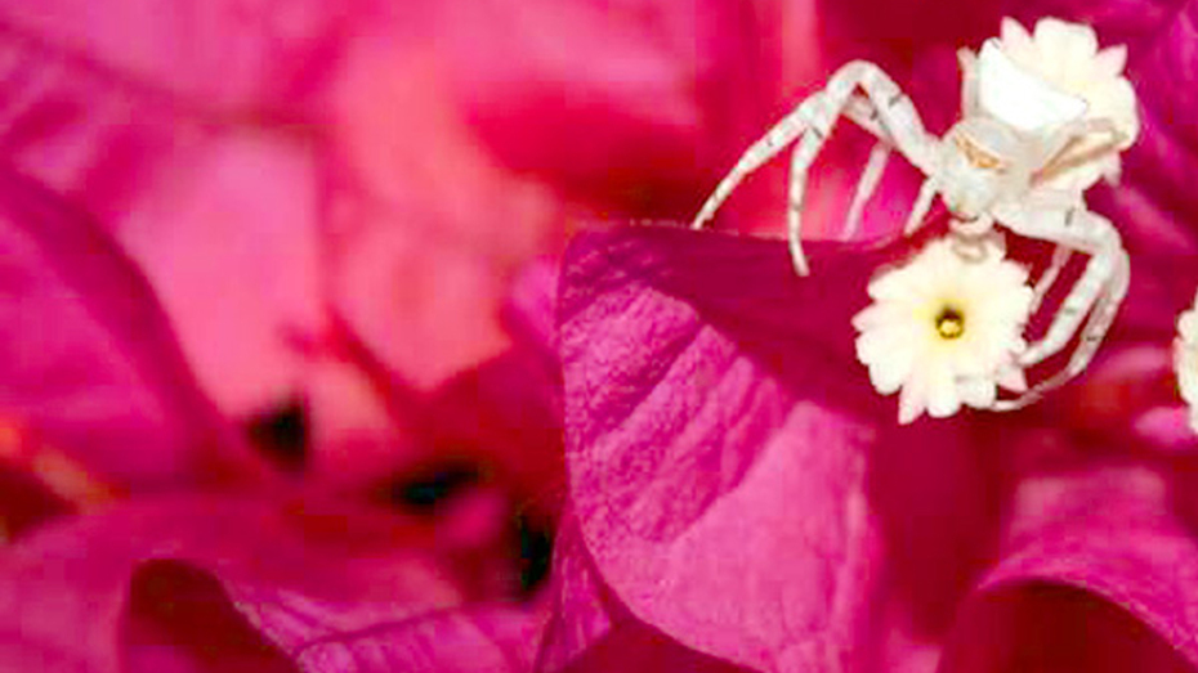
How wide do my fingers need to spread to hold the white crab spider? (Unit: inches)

About 0.6 in.

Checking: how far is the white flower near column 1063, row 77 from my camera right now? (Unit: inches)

7.3 in.

